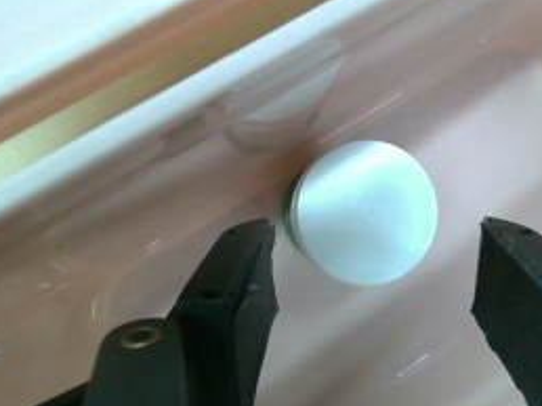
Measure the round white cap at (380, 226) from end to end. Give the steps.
True span ≈ 4.0 cm
Endpoints: (315, 161), (417, 264)
Span in the image = sqrt((417 - 315)^2 + (264 - 161)^2) = 145 px
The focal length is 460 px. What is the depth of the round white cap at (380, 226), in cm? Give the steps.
Distance = focal length * true span / span in the image = 460 * 4.0 / 145 = 12.7 cm
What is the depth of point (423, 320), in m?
0.19
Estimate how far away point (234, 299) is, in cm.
7.4
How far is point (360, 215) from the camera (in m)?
0.12
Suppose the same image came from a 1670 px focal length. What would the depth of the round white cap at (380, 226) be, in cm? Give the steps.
Distance = focal length * true span / span in the image = 1670 * 4.0 / 145 = 46.1 cm
